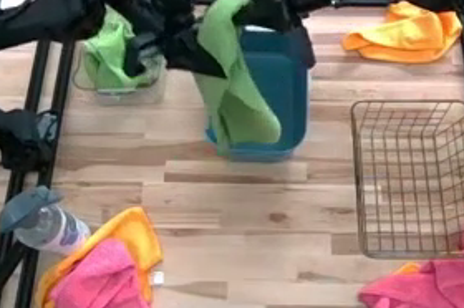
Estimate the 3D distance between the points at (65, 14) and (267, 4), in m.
0.264
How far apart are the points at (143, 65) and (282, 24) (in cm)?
18.3
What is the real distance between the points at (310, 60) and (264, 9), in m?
0.081
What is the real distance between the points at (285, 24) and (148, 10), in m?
0.183
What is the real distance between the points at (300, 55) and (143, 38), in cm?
18.2
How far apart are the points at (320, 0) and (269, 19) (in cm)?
6.7
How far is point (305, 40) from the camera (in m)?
0.570
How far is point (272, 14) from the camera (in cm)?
58.8
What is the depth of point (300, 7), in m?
0.604
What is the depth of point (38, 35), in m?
0.687
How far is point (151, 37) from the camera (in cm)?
61.2
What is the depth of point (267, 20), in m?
0.631
